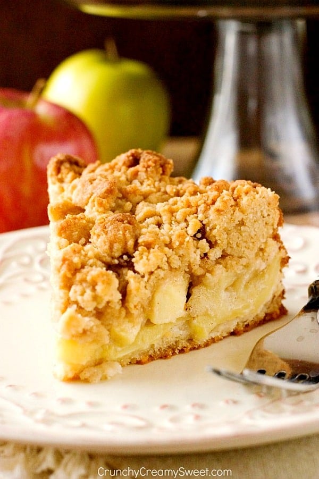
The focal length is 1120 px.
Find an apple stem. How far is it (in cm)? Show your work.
Pixel: (35, 93)
Edges: (28, 108), (43, 78)
Size in the image = √((43 − 28)² + (108 − 78)²) = 34 px
Physical size ≈ 1.8 cm
Depth = focal length × physical size / size in the image = 1120 × 1.8 / 34 = 59.3 cm
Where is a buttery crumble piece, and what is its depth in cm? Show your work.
Pixel: (156, 262)
Edges: (52, 277), (282, 243)
Size in the image = √((282 − 52)² + (277 − 243)²) = 232 px
Physical size ≈ 9.0 cm
Depth = focal length × physical size / size in the image = 1120 × 9.0 / 232 = 43.4 cm
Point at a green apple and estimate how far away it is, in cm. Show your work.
Pixel: (112, 100)
Edges: (59, 65), (166, 135)
Size in the image = √((166 − 59)² + (135 − 65)²) = 128 px
Physical size ≈ 7.7 cm
Depth = focal length × physical size / size in the image = 1120 × 7.7 / 128 = 67.4 cm
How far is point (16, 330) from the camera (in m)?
0.45
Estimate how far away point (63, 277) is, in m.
0.41
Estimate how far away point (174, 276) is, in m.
0.43
